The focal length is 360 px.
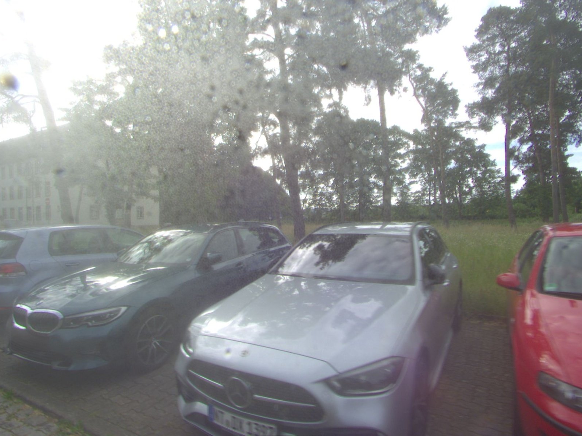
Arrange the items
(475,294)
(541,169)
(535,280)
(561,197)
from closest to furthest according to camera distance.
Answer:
(535,280) → (475,294) → (561,197) → (541,169)

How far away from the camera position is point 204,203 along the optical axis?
964 inches

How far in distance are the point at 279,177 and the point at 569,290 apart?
24.4 ft

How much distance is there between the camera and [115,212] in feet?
105

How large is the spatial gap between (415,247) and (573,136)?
47899 millimetres

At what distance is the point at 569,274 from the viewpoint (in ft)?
11.9

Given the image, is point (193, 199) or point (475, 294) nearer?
point (475, 294)

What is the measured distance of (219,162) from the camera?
2313 cm

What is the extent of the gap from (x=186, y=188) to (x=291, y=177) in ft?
51.8

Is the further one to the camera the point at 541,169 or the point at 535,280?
the point at 541,169

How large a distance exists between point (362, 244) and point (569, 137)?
47.6 m

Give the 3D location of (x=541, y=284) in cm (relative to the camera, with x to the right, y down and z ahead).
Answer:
(197, 50, 287)

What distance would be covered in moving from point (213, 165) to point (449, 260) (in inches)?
881

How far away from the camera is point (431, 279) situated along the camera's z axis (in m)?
3.20

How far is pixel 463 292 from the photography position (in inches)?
224

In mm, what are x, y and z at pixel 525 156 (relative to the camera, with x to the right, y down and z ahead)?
(29801, -7513, 46657)

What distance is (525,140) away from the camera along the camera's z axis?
147 ft

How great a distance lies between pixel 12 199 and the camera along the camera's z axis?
60313 mm

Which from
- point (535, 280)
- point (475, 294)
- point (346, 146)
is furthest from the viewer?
point (346, 146)

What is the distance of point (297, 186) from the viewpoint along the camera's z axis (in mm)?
12004

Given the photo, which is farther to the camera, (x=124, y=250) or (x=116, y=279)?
(x=124, y=250)

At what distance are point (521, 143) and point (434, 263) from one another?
166 feet

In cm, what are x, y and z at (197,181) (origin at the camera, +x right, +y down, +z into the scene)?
(-654, -243, 2463)
